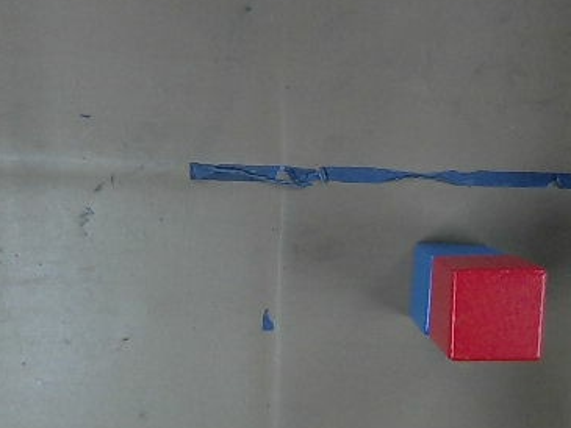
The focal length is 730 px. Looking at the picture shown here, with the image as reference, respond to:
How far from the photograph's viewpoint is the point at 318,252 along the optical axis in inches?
18.19

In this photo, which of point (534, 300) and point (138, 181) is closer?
point (534, 300)

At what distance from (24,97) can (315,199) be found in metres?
0.188

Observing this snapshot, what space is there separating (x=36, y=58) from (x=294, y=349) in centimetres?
24.0

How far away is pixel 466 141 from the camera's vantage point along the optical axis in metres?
0.456

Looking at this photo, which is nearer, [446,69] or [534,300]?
[534,300]

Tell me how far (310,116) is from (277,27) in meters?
0.056

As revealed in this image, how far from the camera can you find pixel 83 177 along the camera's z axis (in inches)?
17.97

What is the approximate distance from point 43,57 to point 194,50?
0.091 metres

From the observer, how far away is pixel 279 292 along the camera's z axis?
464 mm

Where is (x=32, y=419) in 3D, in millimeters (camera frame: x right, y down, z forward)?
(-166, 134, 471)

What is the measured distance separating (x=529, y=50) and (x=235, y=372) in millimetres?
274

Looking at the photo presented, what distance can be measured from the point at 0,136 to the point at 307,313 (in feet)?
0.719

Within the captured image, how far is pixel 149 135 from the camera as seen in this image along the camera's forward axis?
45.4cm

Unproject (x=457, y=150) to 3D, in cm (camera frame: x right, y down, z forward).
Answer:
(10.8, -3.9, 45.7)

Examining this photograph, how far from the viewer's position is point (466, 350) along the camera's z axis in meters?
0.369

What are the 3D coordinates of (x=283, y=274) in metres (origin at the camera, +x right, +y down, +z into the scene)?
(-0.001, 0.039, 0.463)

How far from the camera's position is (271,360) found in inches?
18.44

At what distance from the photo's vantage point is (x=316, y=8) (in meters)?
0.448

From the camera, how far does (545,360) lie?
1.543 feet

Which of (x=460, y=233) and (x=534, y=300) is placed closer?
(x=534, y=300)
